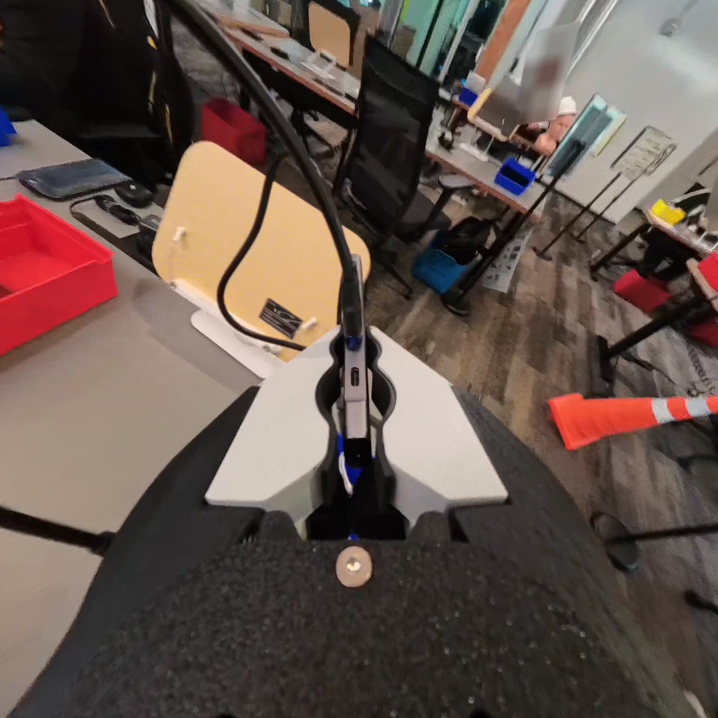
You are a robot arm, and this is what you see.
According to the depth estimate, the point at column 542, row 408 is 6.1 feet from the camera.
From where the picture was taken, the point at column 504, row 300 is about 8.2 feet away.
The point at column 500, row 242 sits 6.9 feet from the camera.
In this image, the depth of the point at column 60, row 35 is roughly 2.7 feet.
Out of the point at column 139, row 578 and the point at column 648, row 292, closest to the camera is the point at column 139, row 578.
